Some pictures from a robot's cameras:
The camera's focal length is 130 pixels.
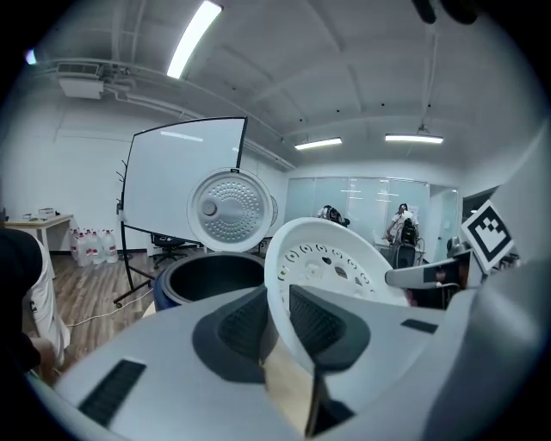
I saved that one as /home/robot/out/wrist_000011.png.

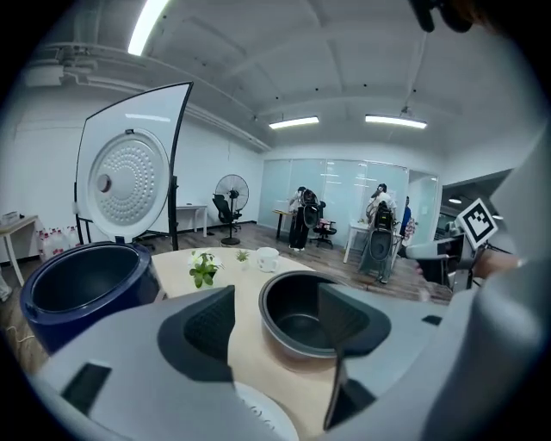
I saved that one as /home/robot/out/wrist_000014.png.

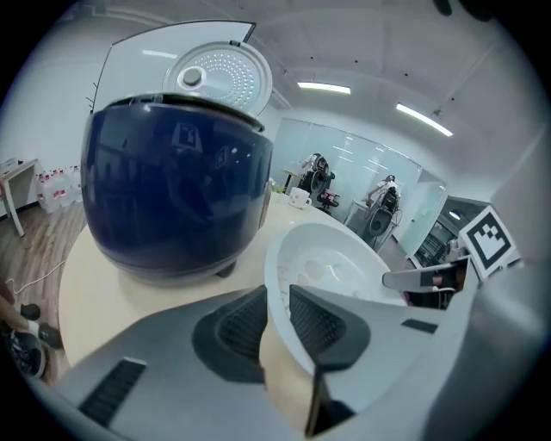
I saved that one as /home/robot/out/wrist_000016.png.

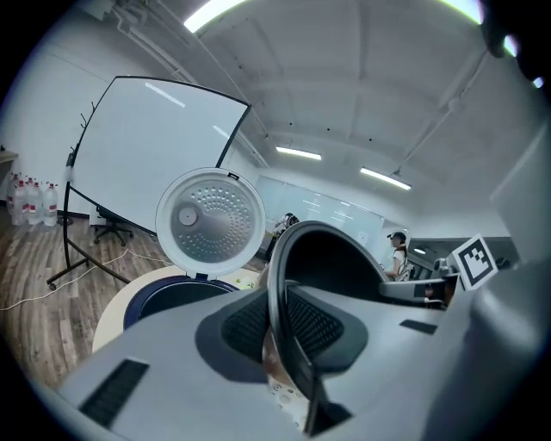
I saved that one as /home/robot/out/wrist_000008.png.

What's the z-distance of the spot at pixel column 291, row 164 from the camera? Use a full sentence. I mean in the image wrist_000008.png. Looking through the camera, the spot at pixel column 291, row 164 is about 14.1 ft away.
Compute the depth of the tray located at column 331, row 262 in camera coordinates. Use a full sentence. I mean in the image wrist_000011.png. The camera is separated from the tray located at column 331, row 262 by 0.5 ft.
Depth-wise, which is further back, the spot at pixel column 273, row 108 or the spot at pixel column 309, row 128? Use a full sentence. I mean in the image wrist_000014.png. Between the spot at pixel column 273, row 108 and the spot at pixel column 309, row 128, the object deeper in the scene is the spot at pixel column 309, row 128.
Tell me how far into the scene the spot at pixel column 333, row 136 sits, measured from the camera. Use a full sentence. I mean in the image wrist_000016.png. The distance from the camera to the spot at pixel column 333, row 136 is 10.2 ft.
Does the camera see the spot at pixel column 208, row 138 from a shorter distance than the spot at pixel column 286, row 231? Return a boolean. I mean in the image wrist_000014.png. true
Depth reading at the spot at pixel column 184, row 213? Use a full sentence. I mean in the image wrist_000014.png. The camera is separated from the spot at pixel column 184, row 213 by 8.8 ft.
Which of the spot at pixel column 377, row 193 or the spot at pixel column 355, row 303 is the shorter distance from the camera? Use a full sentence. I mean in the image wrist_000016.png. Between the spot at pixel column 377, row 193 and the spot at pixel column 355, row 303, the one more in the foreground is the spot at pixel column 355, row 303.
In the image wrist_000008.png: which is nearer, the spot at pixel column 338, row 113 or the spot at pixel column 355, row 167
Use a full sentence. When the spot at pixel column 338, row 113 and the spot at pixel column 355, row 167 are compared by distance to the camera, the closer is the spot at pixel column 338, row 113.
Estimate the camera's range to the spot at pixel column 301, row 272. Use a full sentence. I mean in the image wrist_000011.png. Measured from the camera, the spot at pixel column 301, row 272 is 0.5 ft away.
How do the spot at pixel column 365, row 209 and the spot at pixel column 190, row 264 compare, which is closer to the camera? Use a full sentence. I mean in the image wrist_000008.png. Of the spot at pixel column 365, row 209 and the spot at pixel column 190, row 264, the shallower in depth is the spot at pixel column 190, row 264.
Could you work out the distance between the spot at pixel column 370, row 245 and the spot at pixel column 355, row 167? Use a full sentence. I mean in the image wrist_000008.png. The Euclidean distance from the spot at pixel column 370, row 245 to the spot at pixel column 355, row 167 measures 8.2 ft.
